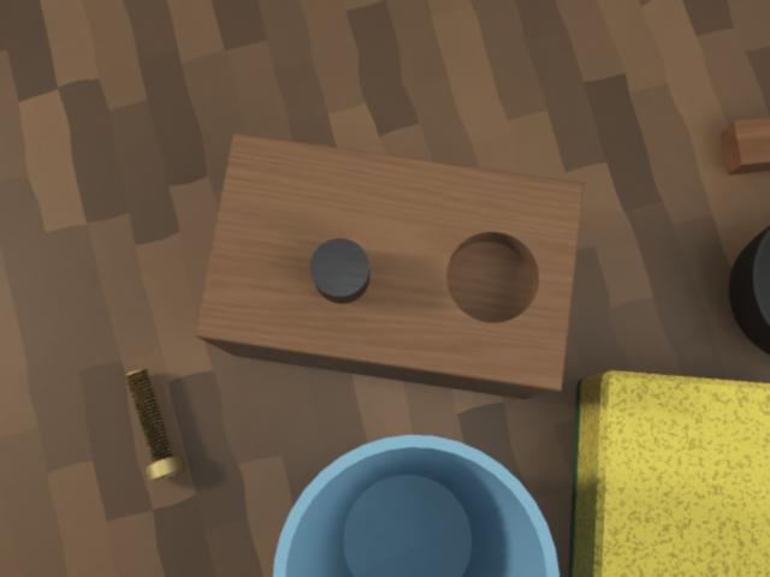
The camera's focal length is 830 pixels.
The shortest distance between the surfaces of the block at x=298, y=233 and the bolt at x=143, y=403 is 28 millimeters.
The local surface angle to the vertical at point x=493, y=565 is 8°.
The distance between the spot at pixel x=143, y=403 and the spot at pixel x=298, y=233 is 90 millimeters.
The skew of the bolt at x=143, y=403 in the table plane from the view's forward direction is 20°.
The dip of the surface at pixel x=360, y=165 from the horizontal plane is 0°.
